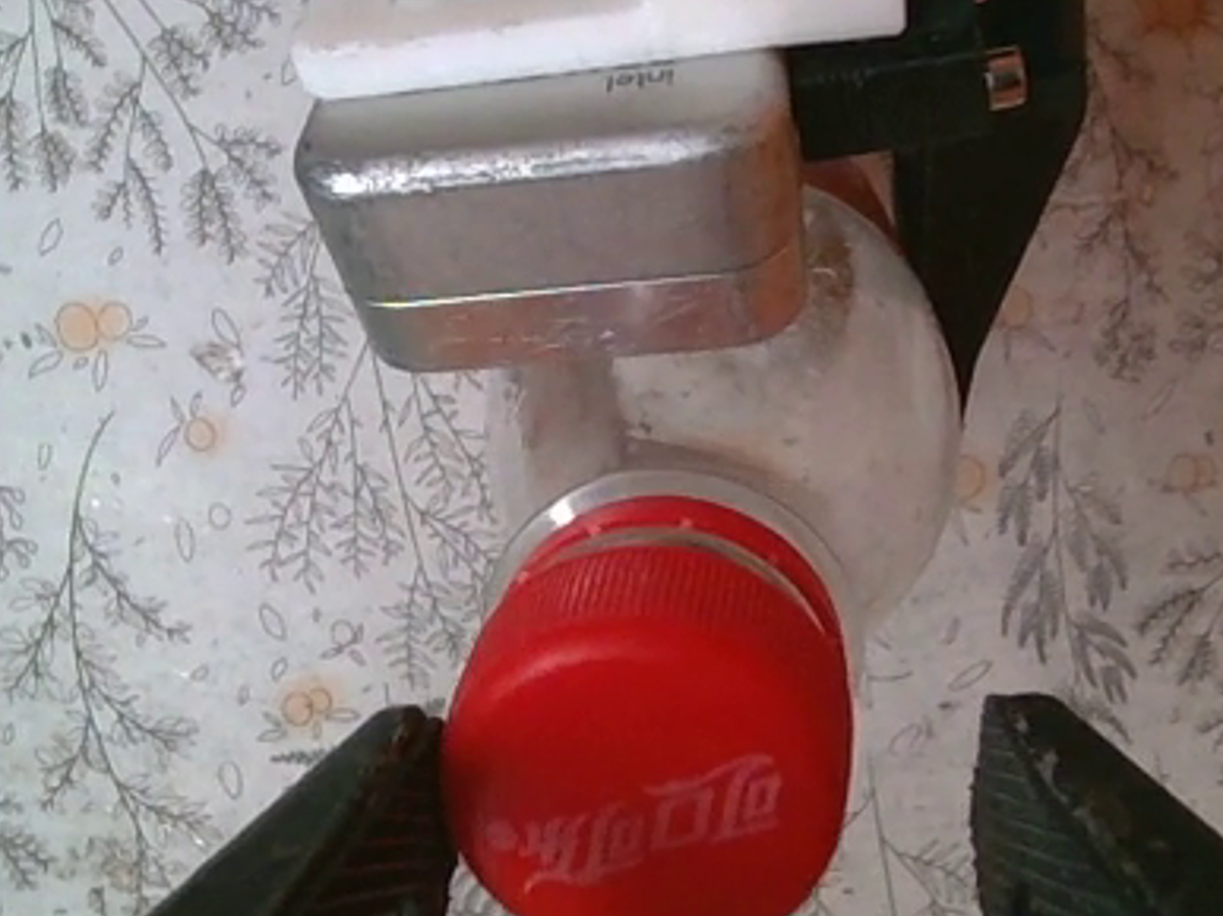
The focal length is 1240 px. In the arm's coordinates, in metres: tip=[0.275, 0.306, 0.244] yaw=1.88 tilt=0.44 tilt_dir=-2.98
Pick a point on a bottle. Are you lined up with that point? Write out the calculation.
Bottle: pixel (725, 513)
Where the gripper would land: (716, 755)
Gap right in the picture ≈ 0.001 m
Gap up in the picture ≈ 0.019 m
Picture right, in the arm's axes = (cos(yaw), sin(yaw)) = (cos(1.88), sin(1.88)) = (-0.304, 0.953)
Picture up, in the arm's axes = (-sin(yaw), cos(yaw)) = (-0.953, -0.304)
Move = gap right × picture right + gap up × picture up = 0.001 × (-0.304, 0.953) + 0.019 × (-0.953, -0.304) = (-0.018, -0.005) m
Target = tip + move = (0.275, 0.306) + (-0.018, -0.005) = (0.257, 0.301) m
Length of the move = √((-0.018)² + (-0.005)²) = 0.019 m
Lined up (within 0.02 m)? 0.019 < 0.02, so yes
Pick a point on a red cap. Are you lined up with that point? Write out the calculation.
Red cap: pixel (646, 750)
Where the gripper would land: (716, 755)
Gap right in the picture ≈ -0.006 m
Gap up in the picture ≈ 0.005 m
Picture right, in the arm's axes = (cos(yaw), sin(yaw)) = (cos(1.88), sin(1.88)) = (-0.304, 0.953)
Picture up, in the arm's axes = (-sin(yaw), cos(yaw)) = (-0.953, -0.304)
Move = gap right × picture right + gap up × picture up = -0.006 × (-0.304, 0.953) + 0.005 × (-0.953, -0.304) = (-0.003, -0.007) m
Target = tip + move = (0.275, 0.306) + (-0.003, -0.007) = (0.272, 0.299) m
Length of the move = √((-0.003)² + (-0.007)²) = 0.008 m
Lined up (within 0.02 m)? 0.008 < 0.02, so yes
